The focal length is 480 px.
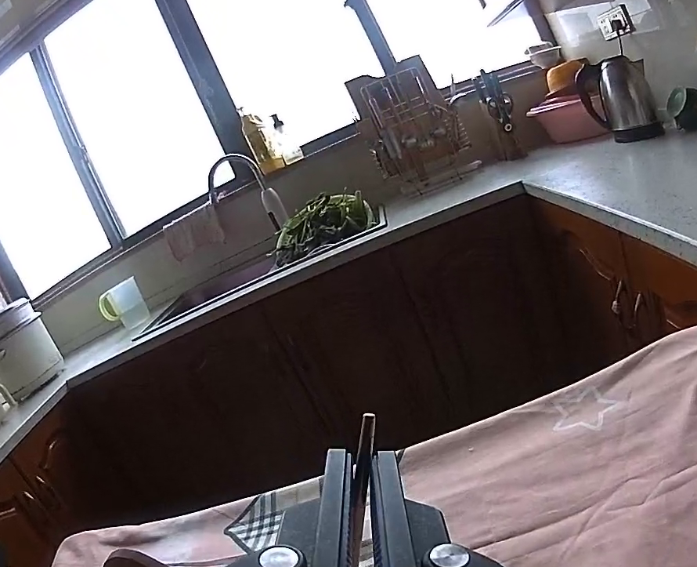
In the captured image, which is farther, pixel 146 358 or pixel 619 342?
pixel 146 358

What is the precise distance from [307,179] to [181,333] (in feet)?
2.31

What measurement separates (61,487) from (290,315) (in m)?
0.83

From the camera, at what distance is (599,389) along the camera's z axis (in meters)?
0.38

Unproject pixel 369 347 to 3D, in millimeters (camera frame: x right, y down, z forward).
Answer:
(53, 161, 1223)

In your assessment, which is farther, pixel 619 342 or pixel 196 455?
pixel 196 455

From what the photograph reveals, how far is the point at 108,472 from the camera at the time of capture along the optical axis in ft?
4.27

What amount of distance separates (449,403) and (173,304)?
3.187 ft

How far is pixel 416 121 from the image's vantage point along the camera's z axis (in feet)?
4.64

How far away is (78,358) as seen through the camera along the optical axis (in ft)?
5.18

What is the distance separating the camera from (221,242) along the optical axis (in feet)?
5.59

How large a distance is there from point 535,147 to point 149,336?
1.31m

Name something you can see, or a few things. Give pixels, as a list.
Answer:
- thin metal utensil (365, 437)

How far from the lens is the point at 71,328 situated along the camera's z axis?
1.86 metres

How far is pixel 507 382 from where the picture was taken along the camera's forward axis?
1225 mm

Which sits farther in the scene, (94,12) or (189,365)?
(94,12)

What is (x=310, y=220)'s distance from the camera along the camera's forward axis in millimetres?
1401

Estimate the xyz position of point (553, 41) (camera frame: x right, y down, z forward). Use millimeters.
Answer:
(787, -969, 1605)
